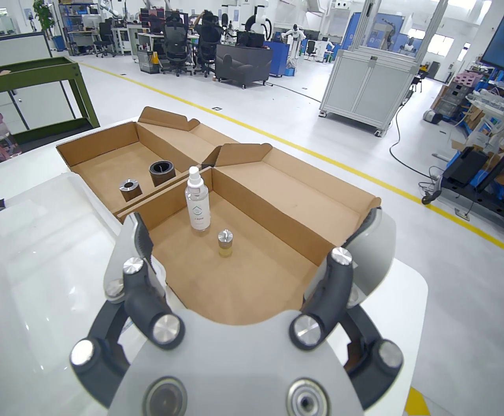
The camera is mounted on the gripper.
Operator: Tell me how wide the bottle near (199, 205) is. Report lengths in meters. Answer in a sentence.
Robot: Measured across, the bottle near (199, 205) comes to 0.038 m.
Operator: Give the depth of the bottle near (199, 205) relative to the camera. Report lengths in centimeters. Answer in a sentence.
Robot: The distance between the lens and the bottle near (199, 205) is 32.6 cm.
